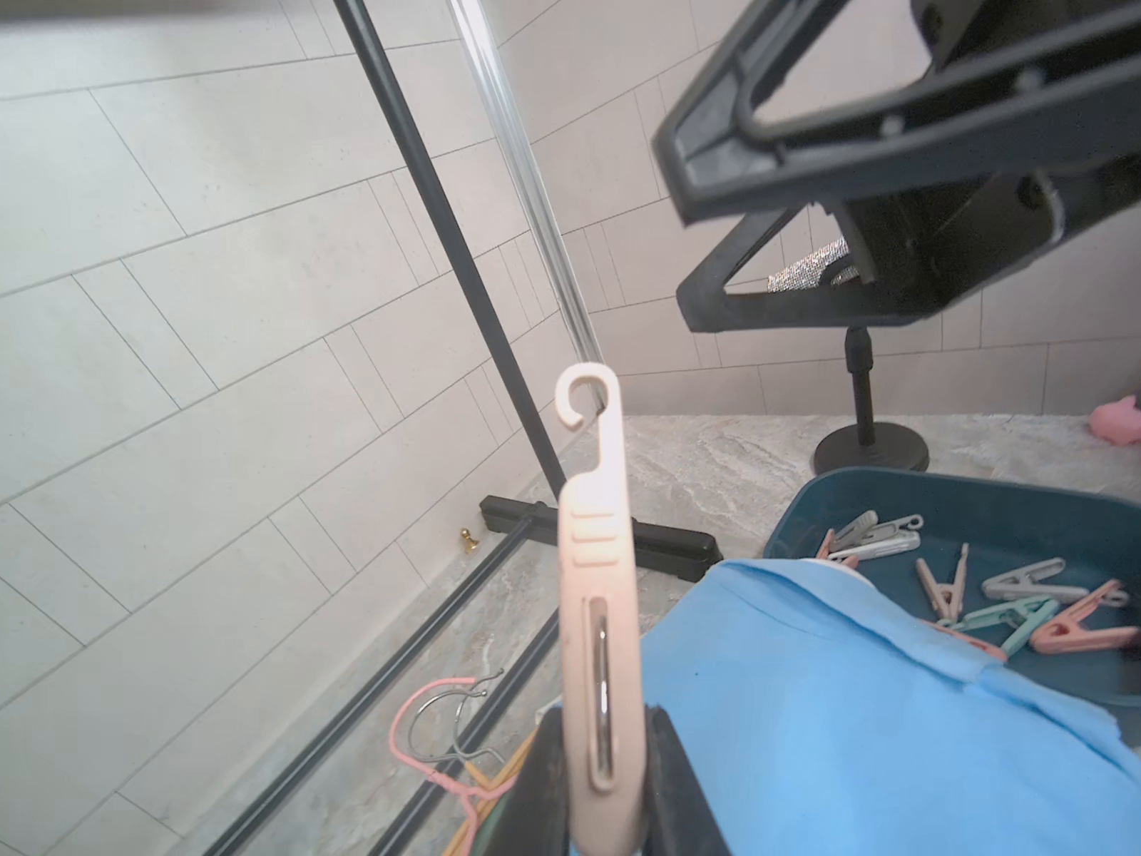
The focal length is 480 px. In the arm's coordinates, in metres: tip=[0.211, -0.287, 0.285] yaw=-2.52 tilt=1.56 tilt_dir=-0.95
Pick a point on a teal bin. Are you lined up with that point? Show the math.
Teal bin: pixel (1127, 549)
Where the gripper would land if it went straight down: (606, 720)
Gap right in the image ≈ 0.296 m
Gap up in the image ≈ 0.202 m
Image right, in the arm's axes = (cos(yaw), sin(yaw)) = (cos(-2.52), sin(-2.52)) = (-0.813, -0.582)
Image up, in the arm's axes = (-sin(yaw), cos(yaw)) = (0.582, -0.813)
Move = gap right × image right + gap up × image up = 0.296 × (-0.813, -0.582) + 0.202 × (0.582, -0.813) = (-0.123, -0.336) m
Goal = tip + move = (0.211, -0.287) + (-0.123, -0.336) = (0.088, -0.623) m
Distance to move = √((-0.123)² + (-0.336)²) = 0.358 m
Lined up (within 0.02 m)? 0.358 ≥ 0.02, so no
